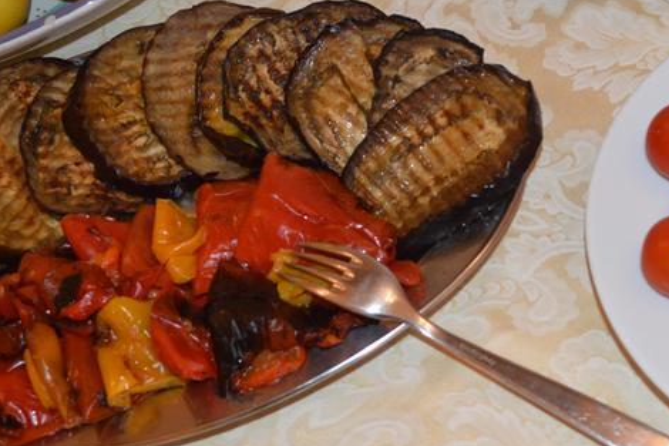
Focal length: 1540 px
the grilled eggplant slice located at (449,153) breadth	60 millimeters
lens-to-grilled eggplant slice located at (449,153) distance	643 millimeters
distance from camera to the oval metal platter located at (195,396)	652 millimeters
